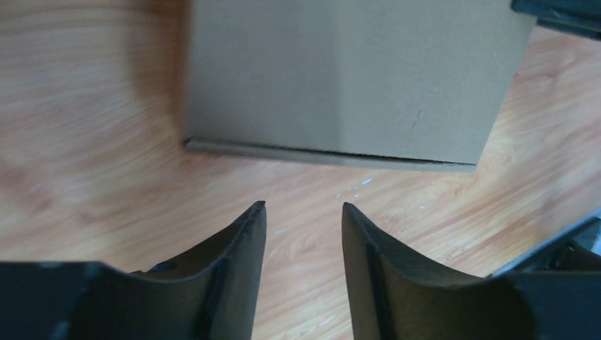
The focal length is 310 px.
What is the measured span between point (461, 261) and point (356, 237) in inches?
12.30

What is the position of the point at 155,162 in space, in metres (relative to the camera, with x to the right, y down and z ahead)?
(-0.084, -0.006, 0.170)

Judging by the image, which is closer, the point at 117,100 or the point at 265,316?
the point at 117,100

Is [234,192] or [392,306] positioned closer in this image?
[392,306]

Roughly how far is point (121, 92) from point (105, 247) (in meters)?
0.089

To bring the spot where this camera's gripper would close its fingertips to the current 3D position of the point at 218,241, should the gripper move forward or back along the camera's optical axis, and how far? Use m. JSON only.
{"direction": "back", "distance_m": 0.054}

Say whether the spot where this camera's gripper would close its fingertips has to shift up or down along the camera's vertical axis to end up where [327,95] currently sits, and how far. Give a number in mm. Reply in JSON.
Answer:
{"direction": "up", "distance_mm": 52}

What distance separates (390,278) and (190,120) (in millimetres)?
98

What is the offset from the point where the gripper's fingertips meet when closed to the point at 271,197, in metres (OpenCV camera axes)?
(-0.023, 0.000, 0.062)

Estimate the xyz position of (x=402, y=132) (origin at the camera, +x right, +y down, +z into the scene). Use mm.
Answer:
(50, -21, 159)

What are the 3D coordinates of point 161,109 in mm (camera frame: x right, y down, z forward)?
(-77, -34, 162)

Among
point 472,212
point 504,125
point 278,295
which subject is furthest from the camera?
point 472,212

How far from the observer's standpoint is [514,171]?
33.6 centimetres

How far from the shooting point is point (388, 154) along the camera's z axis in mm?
162

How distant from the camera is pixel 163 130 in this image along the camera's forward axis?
166mm

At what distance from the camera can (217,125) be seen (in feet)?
0.419

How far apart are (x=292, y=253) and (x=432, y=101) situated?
0.148 meters

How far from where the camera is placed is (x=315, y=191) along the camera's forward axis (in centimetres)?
22.6

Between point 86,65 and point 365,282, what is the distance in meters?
0.154

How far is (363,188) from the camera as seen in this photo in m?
0.245

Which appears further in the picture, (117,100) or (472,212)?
(472,212)

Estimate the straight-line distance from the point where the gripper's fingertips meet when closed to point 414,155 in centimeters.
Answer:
7.0

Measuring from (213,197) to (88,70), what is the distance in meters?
0.093

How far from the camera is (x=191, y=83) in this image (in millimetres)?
119

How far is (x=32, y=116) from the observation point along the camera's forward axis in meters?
0.139

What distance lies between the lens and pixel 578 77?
325 millimetres

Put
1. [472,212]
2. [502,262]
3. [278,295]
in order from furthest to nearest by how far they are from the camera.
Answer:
[502,262], [472,212], [278,295]
